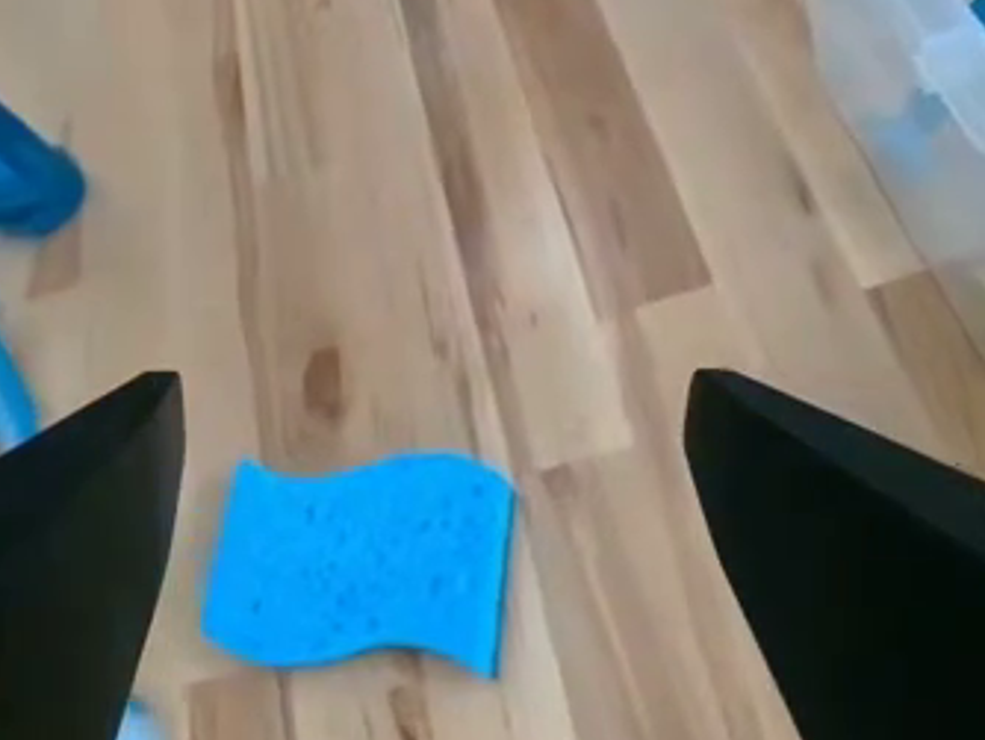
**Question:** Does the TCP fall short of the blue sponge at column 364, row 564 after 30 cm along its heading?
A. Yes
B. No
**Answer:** B.

